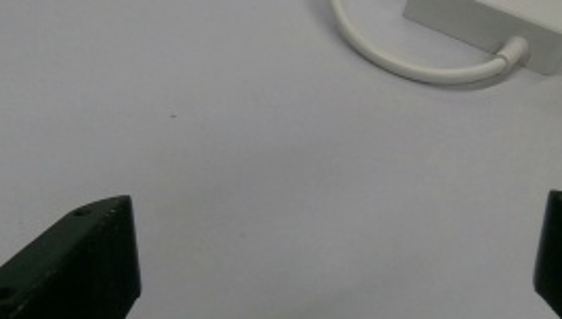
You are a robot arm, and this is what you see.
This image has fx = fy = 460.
The depth of pixel (x=168, y=234) is 16.3 cm.
The distance from the camera to pixel (x=495, y=22) is 23.7 cm.
Taking pixel (x=296, y=231) as the reference, pixel (x=307, y=103) is farther away by 4.7 cm.
The camera's distance to pixel (x=326, y=32) comes out to 25.3 cm.
Relative to the camera, pixel (x=145, y=49) sits at a depth of 23.4 cm.
As the crow flies, pixel (x=296, y=231) to pixel (x=326, y=32) is 13.0 cm.
Going straight from pixel (x=168, y=234) to pixel (x=55, y=189) covers 4.9 cm.
The camera's distance to pixel (x=55, y=189) comes out to 17.3 cm.
